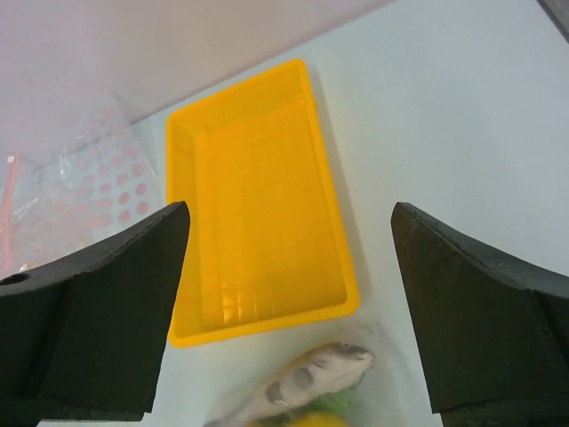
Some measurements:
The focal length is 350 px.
**Need depth of the surface at (526, 173) from the camera. (in centimetres)**
38.0 centimeters, roughly.

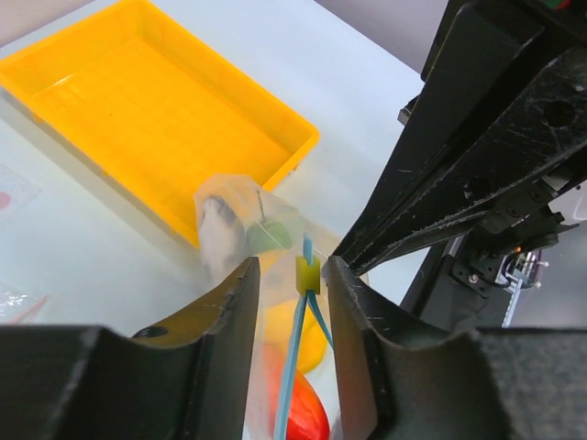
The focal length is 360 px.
**Need depth of the surface at (489, 33) from the camera. (in centimetres)**
9.9 centimeters, roughly.

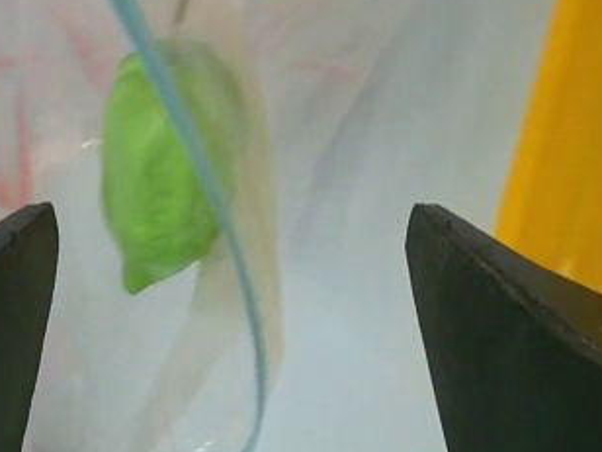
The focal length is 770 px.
**Need depth of the surface at (561, 300) from the camera. (in centimetres)**
10.1 centimeters, roughly.

